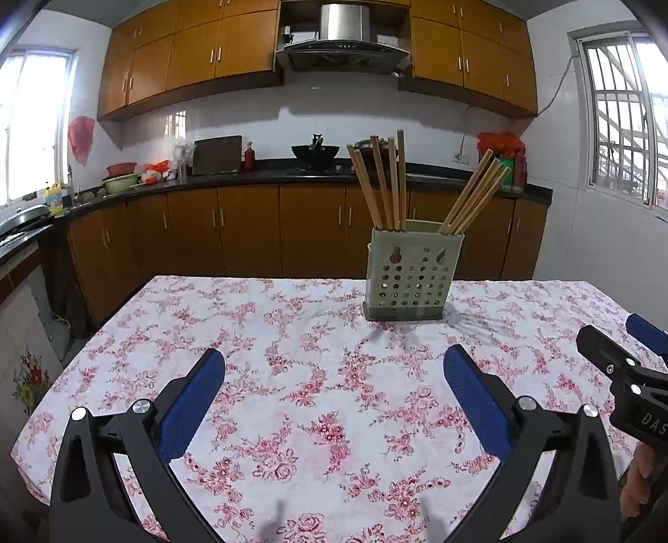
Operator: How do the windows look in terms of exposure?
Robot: They are very bright, with the left one largely washed out by daylight.
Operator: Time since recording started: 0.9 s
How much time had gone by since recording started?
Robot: Recording had been going for 0.9 seconds.
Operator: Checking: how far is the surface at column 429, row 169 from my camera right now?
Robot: 193.0 centimetres.
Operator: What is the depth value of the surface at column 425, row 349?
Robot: 33.8 centimetres.
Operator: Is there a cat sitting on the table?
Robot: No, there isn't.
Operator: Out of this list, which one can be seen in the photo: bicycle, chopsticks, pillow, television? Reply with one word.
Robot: Chopsticks
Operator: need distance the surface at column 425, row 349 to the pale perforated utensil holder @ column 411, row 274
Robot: 10.8 centimetres.
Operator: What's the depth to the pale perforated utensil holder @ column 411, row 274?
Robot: 37.0 centimetres.
